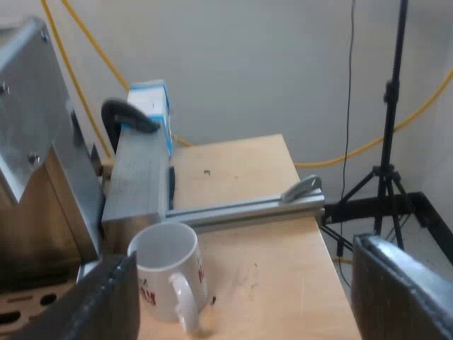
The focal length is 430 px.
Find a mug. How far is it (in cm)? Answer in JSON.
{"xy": [172, 280], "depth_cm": 46.7}
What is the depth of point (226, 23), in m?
1.165
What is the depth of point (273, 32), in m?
1.194
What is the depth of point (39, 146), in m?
0.428
